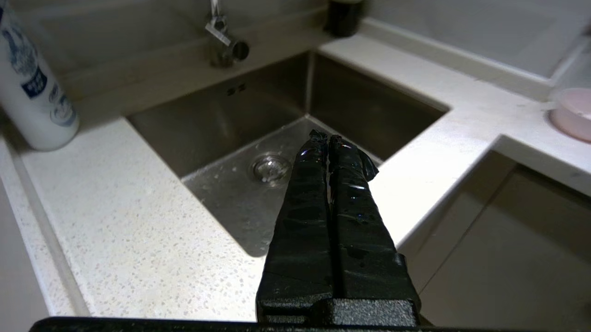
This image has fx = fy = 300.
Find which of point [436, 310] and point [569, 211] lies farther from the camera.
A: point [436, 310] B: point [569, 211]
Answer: A
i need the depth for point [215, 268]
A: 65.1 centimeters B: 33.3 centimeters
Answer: B
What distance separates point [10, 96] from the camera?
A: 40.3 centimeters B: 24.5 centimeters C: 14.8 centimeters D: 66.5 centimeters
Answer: A
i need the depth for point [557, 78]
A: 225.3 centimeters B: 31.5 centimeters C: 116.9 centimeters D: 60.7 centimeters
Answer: D
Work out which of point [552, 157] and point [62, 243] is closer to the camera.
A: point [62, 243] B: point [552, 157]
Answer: A
